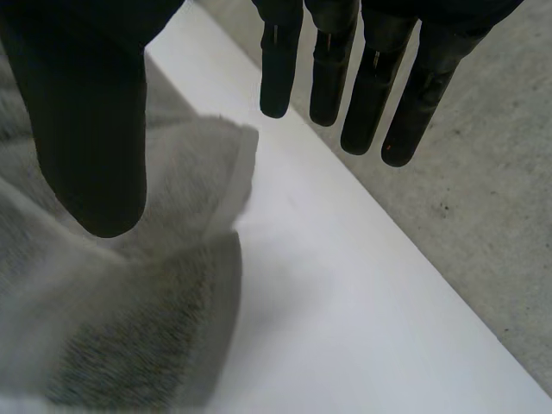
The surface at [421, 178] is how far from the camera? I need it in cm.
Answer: 55.1 cm
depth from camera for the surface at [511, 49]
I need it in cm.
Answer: 46.7 cm
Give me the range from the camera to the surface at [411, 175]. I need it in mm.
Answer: 559 mm
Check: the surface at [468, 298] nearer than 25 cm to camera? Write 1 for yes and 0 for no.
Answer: 0
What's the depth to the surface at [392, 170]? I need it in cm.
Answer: 57.9 cm
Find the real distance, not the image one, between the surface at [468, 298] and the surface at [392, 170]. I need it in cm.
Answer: 23.4 cm
